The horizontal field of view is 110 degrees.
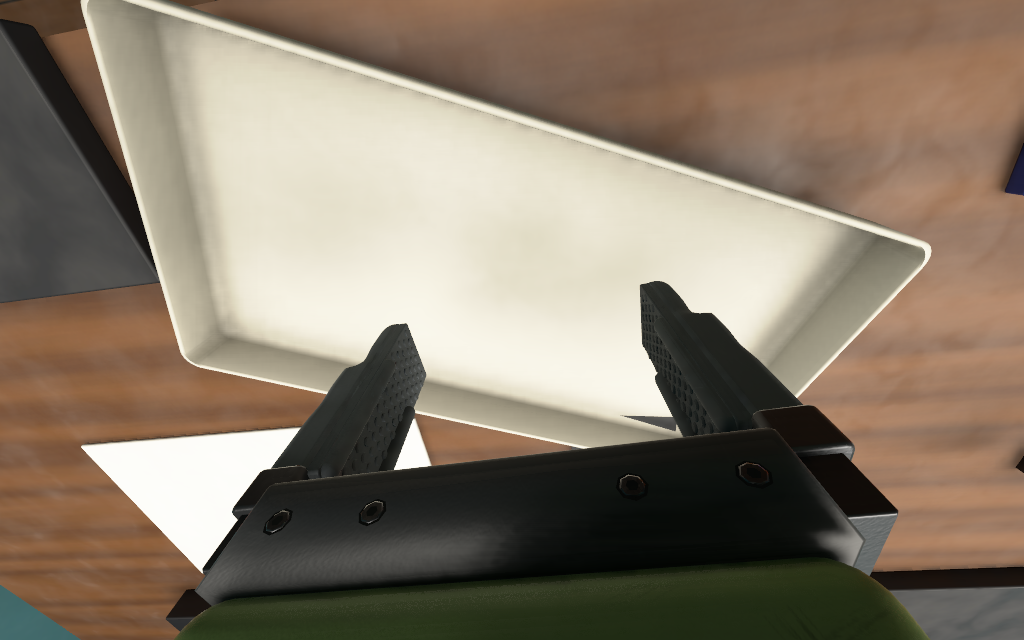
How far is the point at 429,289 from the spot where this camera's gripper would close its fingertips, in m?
0.092

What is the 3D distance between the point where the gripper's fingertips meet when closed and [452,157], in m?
0.097

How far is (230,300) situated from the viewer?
0.231 m

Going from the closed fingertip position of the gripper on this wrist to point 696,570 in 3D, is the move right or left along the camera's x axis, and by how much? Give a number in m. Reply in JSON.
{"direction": "right", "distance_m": 0.018}

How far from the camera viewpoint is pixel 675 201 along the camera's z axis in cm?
18.9

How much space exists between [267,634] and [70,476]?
490 mm

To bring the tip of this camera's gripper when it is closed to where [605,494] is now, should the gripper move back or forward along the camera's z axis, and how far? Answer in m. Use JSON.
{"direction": "back", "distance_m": 0.097}

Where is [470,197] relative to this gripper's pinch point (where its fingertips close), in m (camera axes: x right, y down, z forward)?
(-0.027, -0.070, 0.038)

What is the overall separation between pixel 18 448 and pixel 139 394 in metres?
0.158

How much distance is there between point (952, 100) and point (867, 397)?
0.190 meters

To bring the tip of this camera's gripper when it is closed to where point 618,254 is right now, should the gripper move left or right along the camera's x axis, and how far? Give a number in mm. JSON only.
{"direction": "right", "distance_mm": 55}

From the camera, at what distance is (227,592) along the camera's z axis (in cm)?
5.5

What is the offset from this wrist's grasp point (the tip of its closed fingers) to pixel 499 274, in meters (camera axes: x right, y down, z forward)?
(-0.013, -0.032, 0.061)

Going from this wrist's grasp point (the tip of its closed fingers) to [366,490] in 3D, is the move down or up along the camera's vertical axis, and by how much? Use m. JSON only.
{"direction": "down", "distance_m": 0.026}

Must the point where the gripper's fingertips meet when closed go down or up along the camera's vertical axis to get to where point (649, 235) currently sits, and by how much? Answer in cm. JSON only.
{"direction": "up", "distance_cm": 5.2}

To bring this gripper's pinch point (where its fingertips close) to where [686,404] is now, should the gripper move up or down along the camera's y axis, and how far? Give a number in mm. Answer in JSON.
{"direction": "down", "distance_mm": 19}

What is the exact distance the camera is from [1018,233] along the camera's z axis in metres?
0.206

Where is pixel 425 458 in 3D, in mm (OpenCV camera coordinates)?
(-73, 116, 305)

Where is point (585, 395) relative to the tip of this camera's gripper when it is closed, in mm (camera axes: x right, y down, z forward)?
(48, 49, 111)

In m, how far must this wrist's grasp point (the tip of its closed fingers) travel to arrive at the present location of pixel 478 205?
0.081
